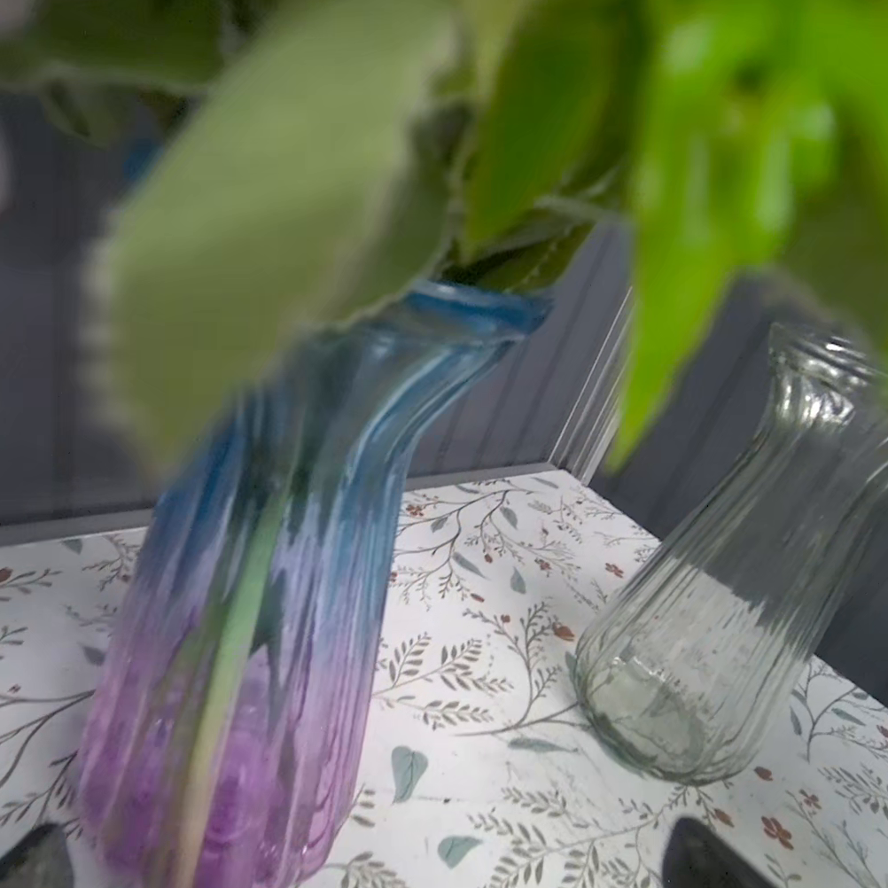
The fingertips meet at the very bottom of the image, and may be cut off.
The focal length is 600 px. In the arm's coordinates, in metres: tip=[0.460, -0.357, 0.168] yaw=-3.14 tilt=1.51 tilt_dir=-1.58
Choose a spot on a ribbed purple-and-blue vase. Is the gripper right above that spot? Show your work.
Ribbed purple-and-blue vase: at (230, 706)
Where the gripper would land: below the image
Offset right in the image: about -0.025 m
Offset up in the image: about 0.067 m
Image right, in the arm's axes = (cos(yaw), sin(yaw)) = (cos(-3.14), sin(-3.14)) = (-1.000, -0.002)
Image up, in the arm's axes = (-sin(yaw), cos(yaw)) = (0.002, -1.000)
Move = offset right * image right + offset up * image up = -0.025 * (-1.000, -0.002) + 0.067 * (0.002, -1.000) = (0.025, -0.067) m
Goal = tip + move = (0.460, -0.357) + (0.025, -0.067) = (0.485, -0.424) m
Length of the move = sqrt(0.025^2 + (-0.067)^2) = 0.072 m
Lined up (within 0.02 m)? 0.072 >= 0.02, so no
